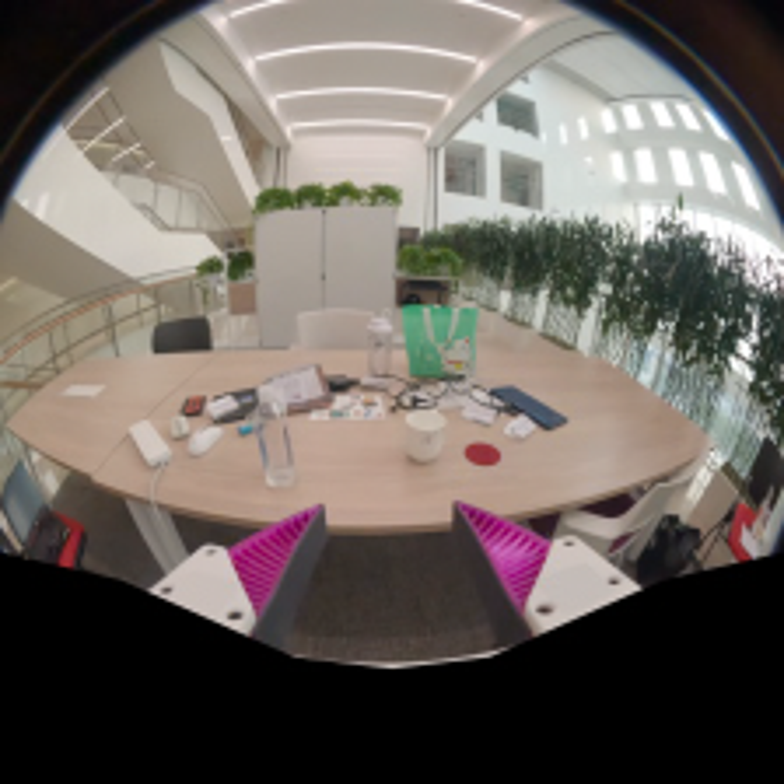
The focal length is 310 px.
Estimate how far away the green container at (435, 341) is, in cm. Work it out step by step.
Physical size ≈ 23.6 cm
Edges: (407, 341), (474, 341)
Apparent size = 474 − 407 = 67 px
Distance = focal length × physical size / apparent size = 310 × 23.6 / 67 = 109.2 cm
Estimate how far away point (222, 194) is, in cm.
448.0
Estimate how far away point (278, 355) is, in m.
1.311
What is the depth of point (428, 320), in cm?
103.2
